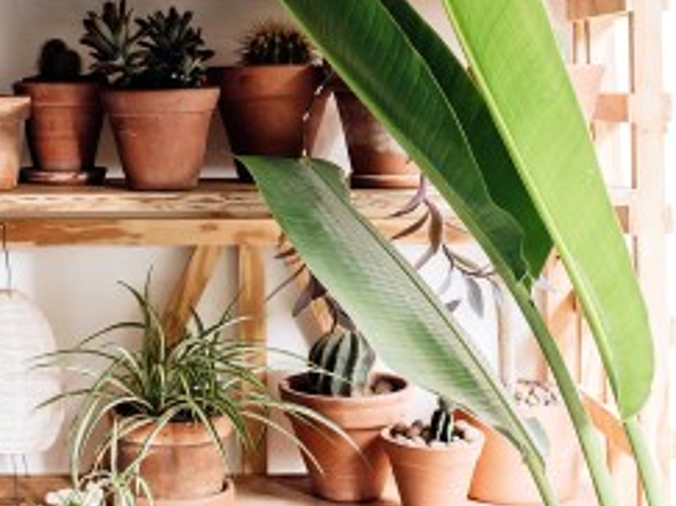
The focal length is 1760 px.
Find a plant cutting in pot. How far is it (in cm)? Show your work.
Pixel: (154, 93)
Edge pixels: (123, 1), (179, 187)
Size in the image = sqrt((179 - 123)**2 + (187 - 1)**2) = 194 px
Real size ~ 22.0 cm
Depth = focal length * real size / size in the image = 1760 * 22.0 / 194 = 199.6 cm
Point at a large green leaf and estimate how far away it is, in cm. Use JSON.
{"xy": [529, 98], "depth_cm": 148.2}
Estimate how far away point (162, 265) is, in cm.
223.7
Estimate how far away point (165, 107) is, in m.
1.970
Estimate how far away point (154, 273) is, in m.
2.237
